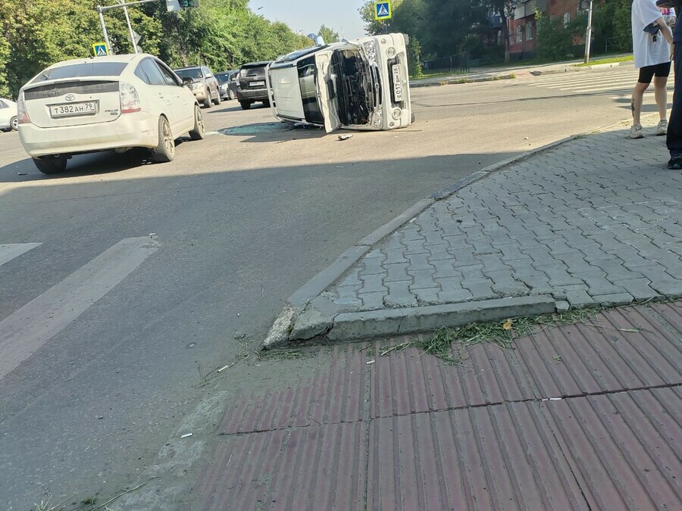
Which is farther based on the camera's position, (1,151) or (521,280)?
(1,151)

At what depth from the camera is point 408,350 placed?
312cm

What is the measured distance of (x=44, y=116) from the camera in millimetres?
8227

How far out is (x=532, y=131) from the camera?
1009 centimetres

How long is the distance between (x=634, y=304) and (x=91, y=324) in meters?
3.57

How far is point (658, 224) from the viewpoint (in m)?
4.26

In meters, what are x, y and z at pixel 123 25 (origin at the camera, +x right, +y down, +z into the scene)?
(-17.29, -18.28, 42.53)

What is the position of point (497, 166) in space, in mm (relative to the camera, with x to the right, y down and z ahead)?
(2058, -1176, 7051)

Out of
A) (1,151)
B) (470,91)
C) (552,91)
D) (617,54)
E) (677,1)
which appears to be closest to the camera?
(677,1)

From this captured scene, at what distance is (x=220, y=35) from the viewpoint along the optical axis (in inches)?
1937

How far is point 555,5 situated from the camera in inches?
1706

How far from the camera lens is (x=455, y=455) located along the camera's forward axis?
2273mm

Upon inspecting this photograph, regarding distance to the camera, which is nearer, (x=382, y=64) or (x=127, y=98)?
(x=127, y=98)

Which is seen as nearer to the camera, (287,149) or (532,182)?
(532,182)

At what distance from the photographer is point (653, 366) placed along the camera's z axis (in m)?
2.67

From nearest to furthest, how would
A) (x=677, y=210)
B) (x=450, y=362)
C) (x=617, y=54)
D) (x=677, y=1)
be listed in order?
(x=450, y=362)
(x=677, y=210)
(x=677, y=1)
(x=617, y=54)

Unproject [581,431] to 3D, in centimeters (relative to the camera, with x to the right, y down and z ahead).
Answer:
(104, 76, 232)

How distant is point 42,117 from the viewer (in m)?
8.23

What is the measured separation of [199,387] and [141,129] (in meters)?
6.63

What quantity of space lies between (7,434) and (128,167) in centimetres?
750

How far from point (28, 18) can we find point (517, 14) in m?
40.9

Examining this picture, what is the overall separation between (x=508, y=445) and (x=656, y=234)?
2612 mm

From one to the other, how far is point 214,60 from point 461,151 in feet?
155
